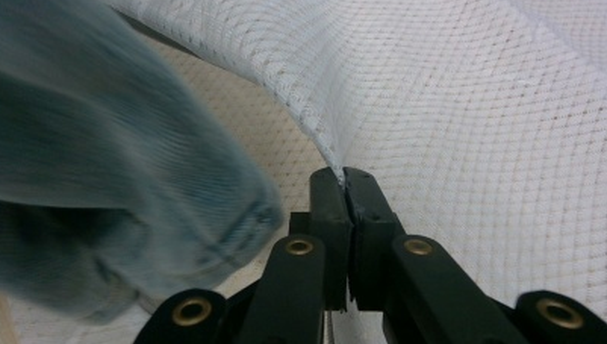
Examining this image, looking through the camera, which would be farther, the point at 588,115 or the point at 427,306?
the point at 588,115

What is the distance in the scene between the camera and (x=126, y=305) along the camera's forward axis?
13.3 cm

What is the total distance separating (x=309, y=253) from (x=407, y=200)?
0.366 ft

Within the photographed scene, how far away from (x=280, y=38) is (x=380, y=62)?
8.5cm

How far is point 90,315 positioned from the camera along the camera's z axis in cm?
12.7

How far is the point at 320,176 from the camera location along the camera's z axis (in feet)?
0.344

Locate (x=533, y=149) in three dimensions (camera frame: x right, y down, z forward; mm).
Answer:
(132, -13, 184)

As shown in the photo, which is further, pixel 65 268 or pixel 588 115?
pixel 588 115

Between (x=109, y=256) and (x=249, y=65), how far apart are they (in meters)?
0.094

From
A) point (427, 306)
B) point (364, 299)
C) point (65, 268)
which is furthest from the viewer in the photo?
point (65, 268)

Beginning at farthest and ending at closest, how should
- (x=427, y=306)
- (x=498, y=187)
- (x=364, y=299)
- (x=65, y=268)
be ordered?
(x=498, y=187), (x=65, y=268), (x=364, y=299), (x=427, y=306)

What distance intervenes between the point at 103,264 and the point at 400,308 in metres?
0.119

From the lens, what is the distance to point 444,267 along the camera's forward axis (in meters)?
0.064

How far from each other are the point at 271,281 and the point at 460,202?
0.454 feet

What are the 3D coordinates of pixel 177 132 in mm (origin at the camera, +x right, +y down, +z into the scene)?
(-55, -17, 146)

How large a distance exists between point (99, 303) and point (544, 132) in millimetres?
240

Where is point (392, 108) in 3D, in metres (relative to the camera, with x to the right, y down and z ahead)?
(0.051, -0.036, 0.187)

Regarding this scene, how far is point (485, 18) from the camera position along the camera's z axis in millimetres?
211

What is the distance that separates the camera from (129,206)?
133 millimetres

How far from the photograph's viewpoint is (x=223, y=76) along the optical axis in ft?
0.596

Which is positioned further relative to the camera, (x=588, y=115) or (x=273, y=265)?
(x=588, y=115)

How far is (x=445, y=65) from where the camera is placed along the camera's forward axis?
203mm

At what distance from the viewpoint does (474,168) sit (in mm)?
177
